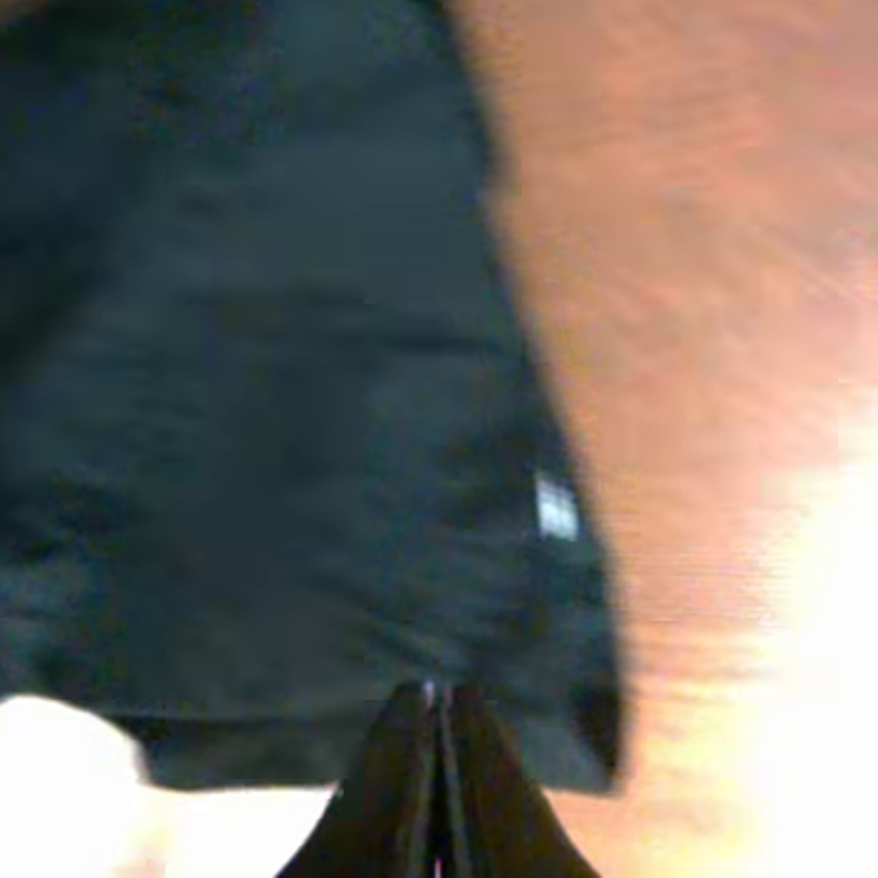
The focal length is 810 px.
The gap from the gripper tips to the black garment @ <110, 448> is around 25.4 cm.
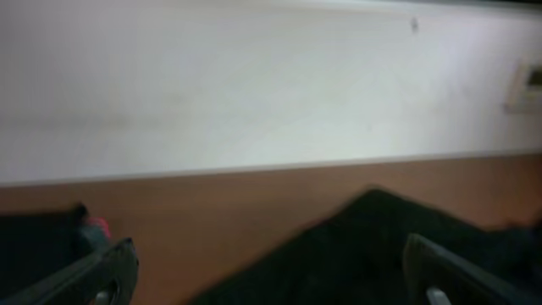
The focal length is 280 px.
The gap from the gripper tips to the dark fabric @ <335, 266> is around 30.2 cm.
